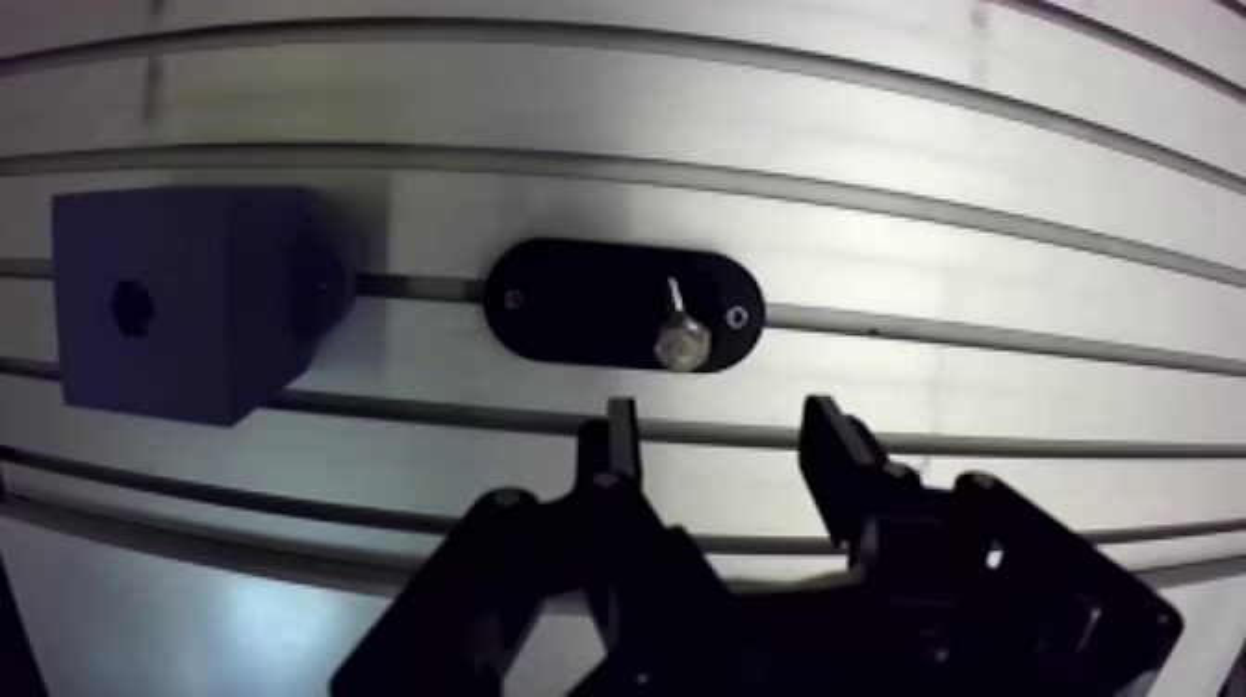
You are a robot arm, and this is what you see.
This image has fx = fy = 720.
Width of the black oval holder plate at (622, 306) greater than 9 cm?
Nope.
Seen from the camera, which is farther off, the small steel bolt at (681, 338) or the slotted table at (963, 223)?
slotted table
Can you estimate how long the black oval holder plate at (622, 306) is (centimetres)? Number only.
10.6
